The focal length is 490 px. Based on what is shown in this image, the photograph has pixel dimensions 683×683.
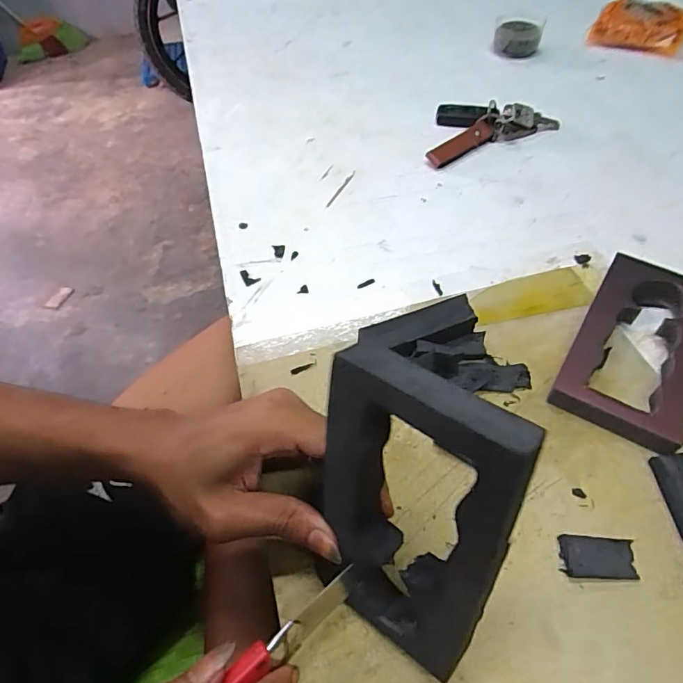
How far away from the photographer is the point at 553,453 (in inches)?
12.26

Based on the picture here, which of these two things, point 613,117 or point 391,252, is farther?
point 613,117

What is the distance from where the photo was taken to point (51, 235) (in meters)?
1.714

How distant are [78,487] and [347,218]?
0.337 m

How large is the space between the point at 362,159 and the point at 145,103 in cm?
209.1

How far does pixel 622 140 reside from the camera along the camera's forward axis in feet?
1.717

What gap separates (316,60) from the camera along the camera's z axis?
705 millimetres

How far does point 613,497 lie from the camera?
29.4cm

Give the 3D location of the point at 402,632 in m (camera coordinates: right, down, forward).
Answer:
(0.030, 0.141, 0.239)

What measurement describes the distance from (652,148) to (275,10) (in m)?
0.625

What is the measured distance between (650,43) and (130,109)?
215.5 cm

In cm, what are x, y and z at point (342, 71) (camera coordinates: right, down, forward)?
(0.1, -37.5, 68.2)

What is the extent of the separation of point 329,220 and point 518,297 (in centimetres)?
19.3

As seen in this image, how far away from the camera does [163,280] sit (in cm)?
145.7

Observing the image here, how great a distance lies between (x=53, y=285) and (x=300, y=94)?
116.8 cm

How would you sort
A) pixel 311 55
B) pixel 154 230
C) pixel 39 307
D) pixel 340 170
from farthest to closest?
1. pixel 154 230
2. pixel 39 307
3. pixel 311 55
4. pixel 340 170

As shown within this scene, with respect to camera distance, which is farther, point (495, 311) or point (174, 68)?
point (174, 68)

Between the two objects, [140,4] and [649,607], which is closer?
[649,607]

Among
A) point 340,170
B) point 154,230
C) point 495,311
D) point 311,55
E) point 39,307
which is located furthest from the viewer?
point 154,230

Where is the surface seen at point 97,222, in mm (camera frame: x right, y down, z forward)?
(-856, -416, 1727)

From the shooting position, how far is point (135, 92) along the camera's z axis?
7.500 feet

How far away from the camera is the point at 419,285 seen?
413 mm

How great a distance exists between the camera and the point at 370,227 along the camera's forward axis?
460 mm
